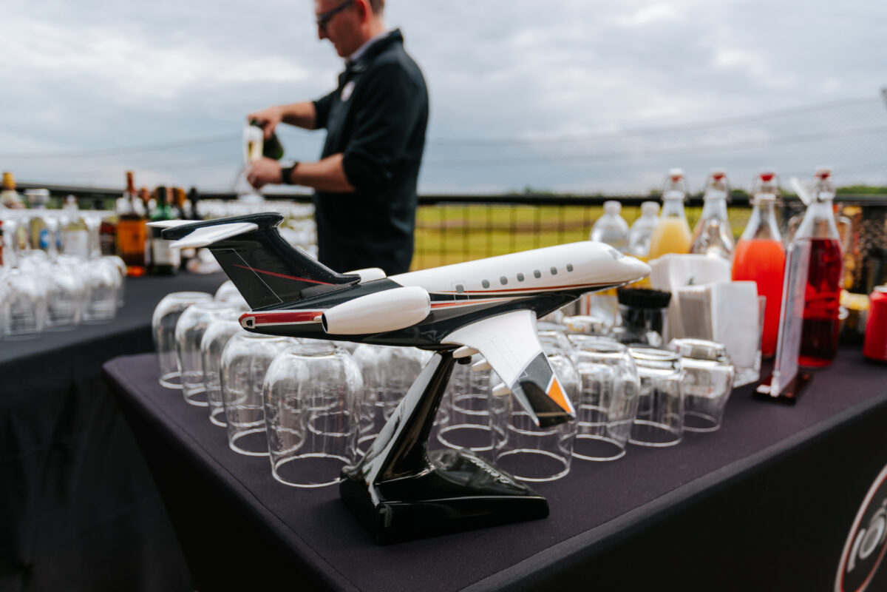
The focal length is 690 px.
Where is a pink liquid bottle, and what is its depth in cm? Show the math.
Position in the image: (820, 275)
Edges: (819, 365), (822, 167)
Span in the image = sqrt((822 - 819)^2 + (365 - 167)^2) = 198 px
Physical span: about 28.9 cm
Depth = focal length * physical span / span in the image = 690 * 28.9 / 198 = 100.7 cm
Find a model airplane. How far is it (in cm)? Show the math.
Position in the image: (415, 298)
Edges: (152, 223), (642, 277)
Span in the image = sqrt((642 - 152)^2 + (277 - 223)^2) = 493 px
Physical span: about 39.2 cm
Depth = focal length * physical span / span in the image = 690 * 39.2 / 493 = 54.9 cm
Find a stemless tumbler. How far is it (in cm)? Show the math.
Position in the image: (312, 414)
Edges: (307, 486), (315, 342)
Span in the image = sqrt((315 - 307)^2 + (486 - 342)^2) = 144 px
Physical span: about 13.4 cm
Depth = focal length * physical span / span in the image = 690 * 13.4 / 144 = 64.2 cm
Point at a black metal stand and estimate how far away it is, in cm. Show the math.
Position in the image: (429, 477)
Edges: (371, 448), (545, 516)
Span in the image = sqrt((545 - 371)^2 + (516 - 448)^2) = 187 px
Physical span: about 15.6 cm
Depth = focal length * physical span / span in the image = 690 * 15.6 / 187 = 57.6 cm
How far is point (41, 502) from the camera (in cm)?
104.2
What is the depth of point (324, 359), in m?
0.634
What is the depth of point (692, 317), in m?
0.903
